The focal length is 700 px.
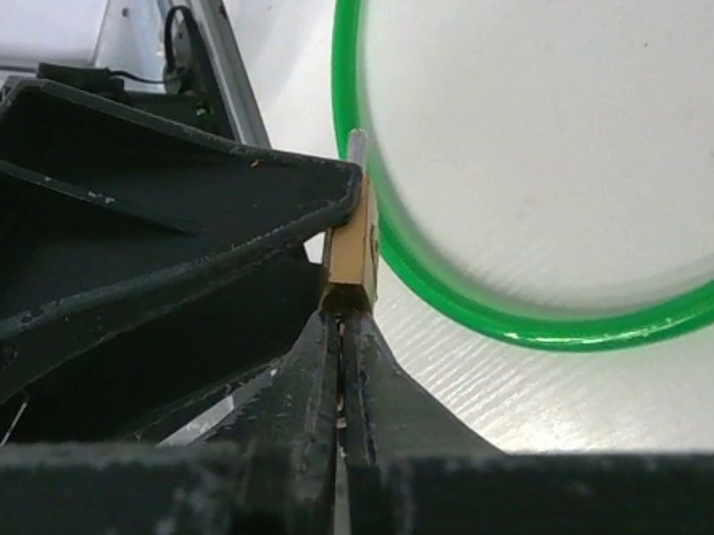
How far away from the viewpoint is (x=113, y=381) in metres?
0.171

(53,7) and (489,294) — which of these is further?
(53,7)

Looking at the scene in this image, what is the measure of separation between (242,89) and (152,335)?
0.344 m

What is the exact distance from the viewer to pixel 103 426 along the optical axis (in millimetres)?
165

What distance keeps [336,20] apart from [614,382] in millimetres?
233

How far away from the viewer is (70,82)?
1.502 ft

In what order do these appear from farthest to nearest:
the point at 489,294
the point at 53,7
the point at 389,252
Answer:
the point at 53,7, the point at 389,252, the point at 489,294

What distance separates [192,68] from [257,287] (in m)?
0.399

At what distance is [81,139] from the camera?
159mm

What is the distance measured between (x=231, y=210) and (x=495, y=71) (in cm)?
17.6

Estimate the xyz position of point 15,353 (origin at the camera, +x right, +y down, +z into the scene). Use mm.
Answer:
(-62, 16, 126)

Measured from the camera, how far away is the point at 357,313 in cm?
13.8

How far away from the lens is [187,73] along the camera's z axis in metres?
0.539

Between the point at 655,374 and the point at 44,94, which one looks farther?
the point at 655,374

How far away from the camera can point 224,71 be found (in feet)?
1.634

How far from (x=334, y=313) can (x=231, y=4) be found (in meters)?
0.419

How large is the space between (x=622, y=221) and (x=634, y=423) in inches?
2.71

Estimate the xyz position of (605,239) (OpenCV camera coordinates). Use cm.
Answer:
(8.8, -1.0, 24.6)

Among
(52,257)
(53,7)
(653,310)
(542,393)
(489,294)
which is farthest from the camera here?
(53,7)

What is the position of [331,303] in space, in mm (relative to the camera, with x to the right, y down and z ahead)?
(-5, 7, 143)

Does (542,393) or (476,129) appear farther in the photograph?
(476,129)

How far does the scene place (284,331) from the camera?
0.175 metres

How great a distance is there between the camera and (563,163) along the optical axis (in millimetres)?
259
